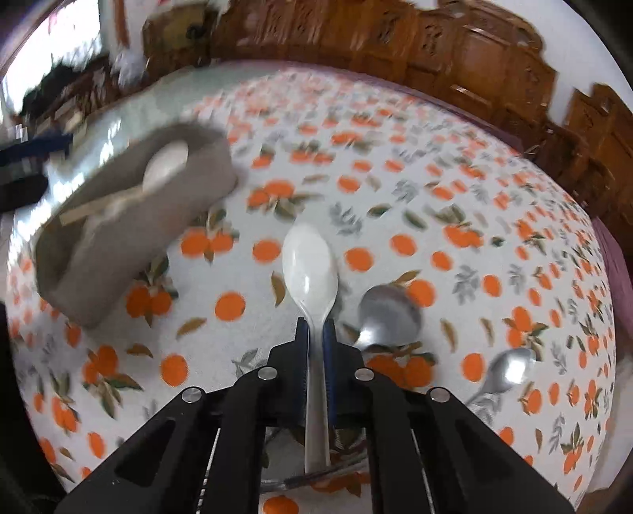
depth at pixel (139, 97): 50 cm
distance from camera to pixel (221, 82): 45 cm
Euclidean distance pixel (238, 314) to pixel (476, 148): 42 cm
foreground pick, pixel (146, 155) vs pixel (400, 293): pixel (400, 293)
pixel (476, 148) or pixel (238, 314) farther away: pixel (476, 148)
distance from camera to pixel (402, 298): 16 cm
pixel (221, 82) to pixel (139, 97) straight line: 37 cm
